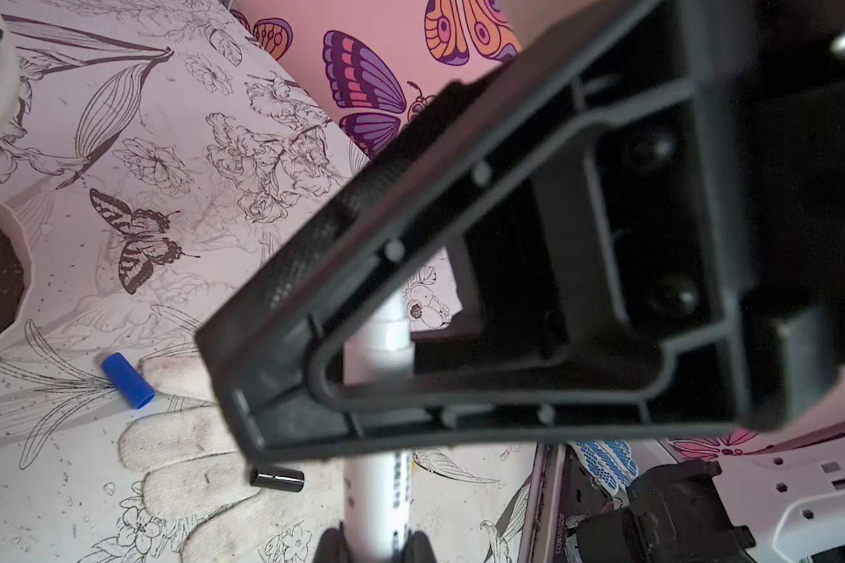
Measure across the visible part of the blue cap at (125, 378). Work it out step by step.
True span ≈ 3.6 cm
Endpoints: (107, 357), (147, 403)
Apparent span = √((147 − 107)² + (403 − 357)²) = 61 px
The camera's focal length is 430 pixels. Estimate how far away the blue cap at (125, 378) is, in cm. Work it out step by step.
Depth = focal length × true span ÷ apparent span = 430 × 3.6 ÷ 61 = 25.4 cm
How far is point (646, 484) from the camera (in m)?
0.36
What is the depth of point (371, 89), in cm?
61.5
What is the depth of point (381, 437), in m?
0.07
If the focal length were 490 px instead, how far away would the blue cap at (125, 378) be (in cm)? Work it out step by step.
Depth = focal length × true span ÷ apparent span = 490 × 3.6 ÷ 61 = 28.9 cm
